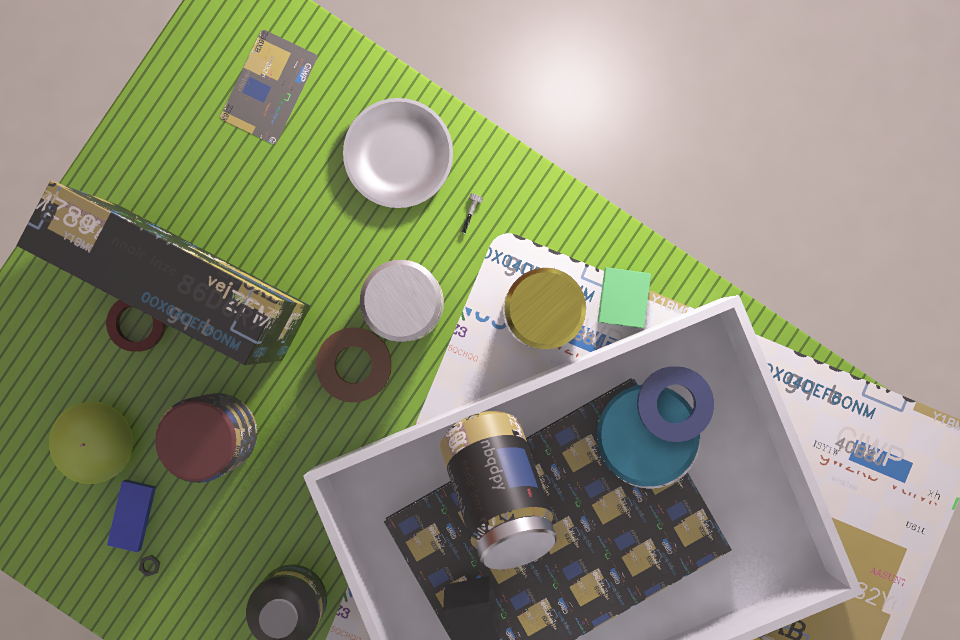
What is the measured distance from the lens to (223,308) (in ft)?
4.93

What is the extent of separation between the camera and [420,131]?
178.7 centimetres

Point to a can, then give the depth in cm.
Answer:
(642, 447), 170.9 cm

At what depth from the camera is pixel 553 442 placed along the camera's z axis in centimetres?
175.1

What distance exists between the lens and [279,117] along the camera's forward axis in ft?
5.88

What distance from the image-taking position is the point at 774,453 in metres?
1.78

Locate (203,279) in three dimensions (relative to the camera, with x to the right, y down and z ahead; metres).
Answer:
(-0.201, -0.029, 1.503)

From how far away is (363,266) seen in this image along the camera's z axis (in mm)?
1791

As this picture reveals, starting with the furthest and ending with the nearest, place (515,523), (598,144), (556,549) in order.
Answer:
1. (598,144)
2. (556,549)
3. (515,523)

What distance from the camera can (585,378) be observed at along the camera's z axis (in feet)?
5.86

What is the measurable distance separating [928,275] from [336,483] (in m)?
0.94

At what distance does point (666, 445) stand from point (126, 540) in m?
0.47

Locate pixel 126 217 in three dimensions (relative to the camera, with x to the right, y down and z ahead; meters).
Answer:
(-0.266, -0.077, 1.562)

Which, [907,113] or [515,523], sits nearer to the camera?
[515,523]

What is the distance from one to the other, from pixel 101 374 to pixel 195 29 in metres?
0.31

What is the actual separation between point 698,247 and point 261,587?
2.988 ft

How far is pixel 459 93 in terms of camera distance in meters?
2.44

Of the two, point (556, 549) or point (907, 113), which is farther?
point (907, 113)
